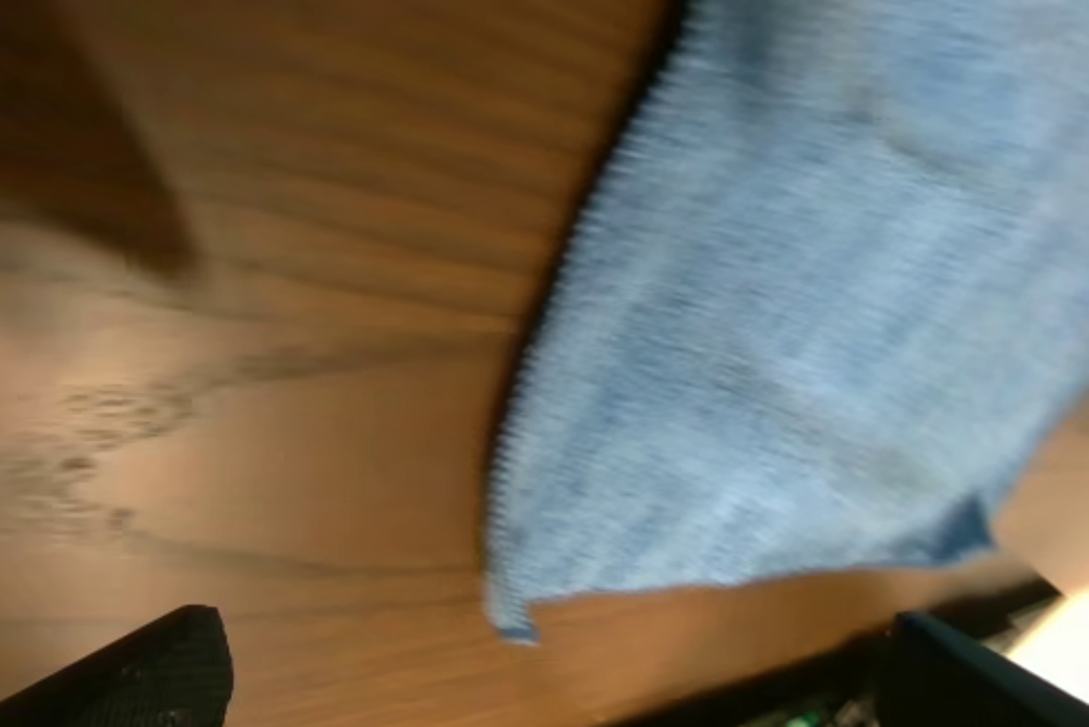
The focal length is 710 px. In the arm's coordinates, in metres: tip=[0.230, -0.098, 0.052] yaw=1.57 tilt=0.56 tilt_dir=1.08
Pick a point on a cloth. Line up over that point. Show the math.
Cloth: at (917, 195)
Going straight down, the gripper lands at: (379, 369)
Error right in the image ≈ 0.146 m
Error up in the image ≈ 0.008 m
Image right, in the arm's axes = (cos(yaw), sin(yaw)) = (cos(1.57), sin(1.57)) = (0.001, 1.000)
Image up, in the arm's axes = (-sin(yaw), cos(yaw)) = (-1.000, 0.001)
Move = error right × image right + error up × image up = 0.146 × (0.001, 1.000) + 0.008 × (-1.000, 0.001) = (-0.008, 0.146) m
Target = tip + move = (0.230, -0.098) + (-0.008, 0.146) = (0.222, 0.048) m
Distance to move = √((-0.008)² + 0.146²) = 0.146 m
Lined up already (within 0.02 m)? 0.146 ≥ 0.02, so no
